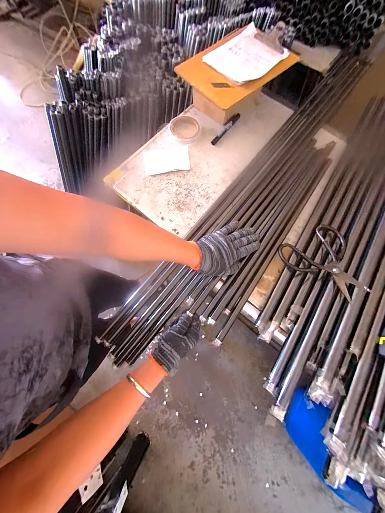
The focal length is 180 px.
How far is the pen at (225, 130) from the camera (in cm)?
54.1
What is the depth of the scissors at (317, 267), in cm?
40.6
